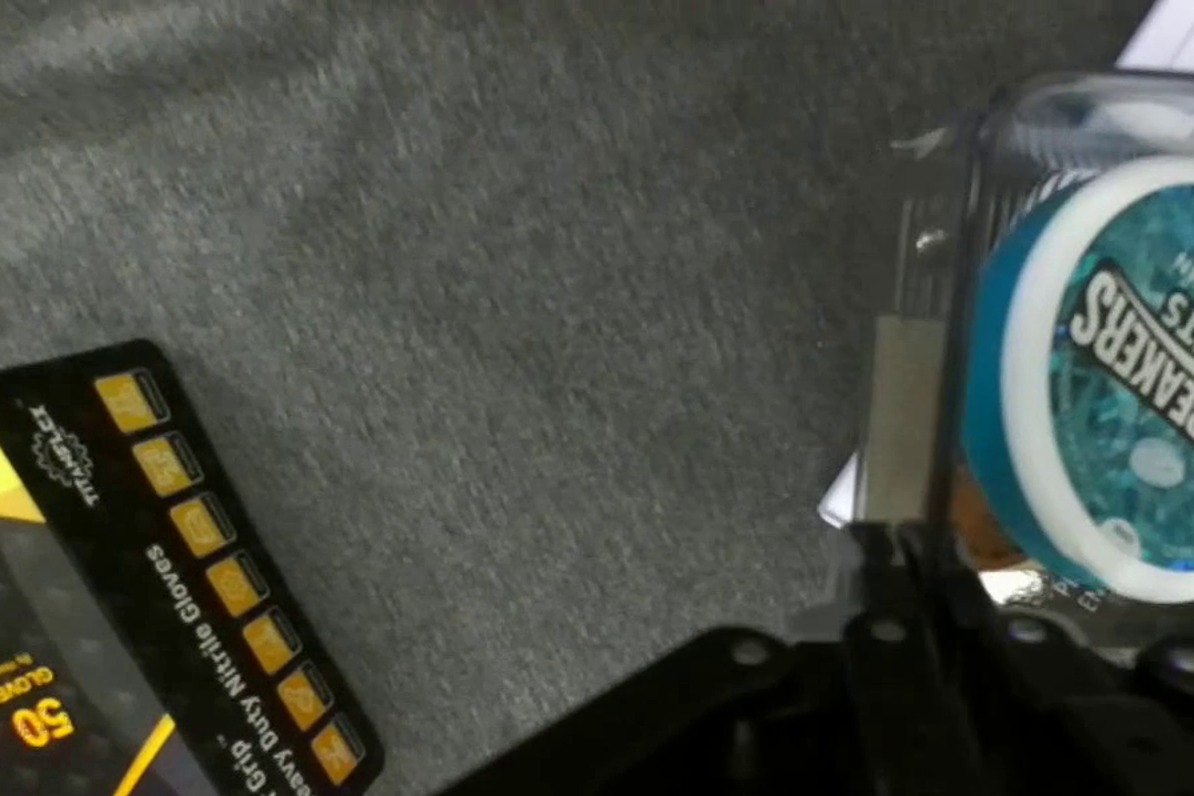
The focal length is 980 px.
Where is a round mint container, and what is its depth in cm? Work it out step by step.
Pixel: (1155, 342)
Edge pixels: (1134, 597), (1179, 156)
Apparent size = √((1179 - 1134)² + (597 - 156)²) = 443 px
Physical size ≈ 7.1 cm
Distance from the camera = focal length · physical size / apparent size = 980 · 7.1 / 443 = 15.7 cm
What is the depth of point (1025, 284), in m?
0.156
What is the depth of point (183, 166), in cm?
24.0
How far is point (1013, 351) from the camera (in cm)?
15.6
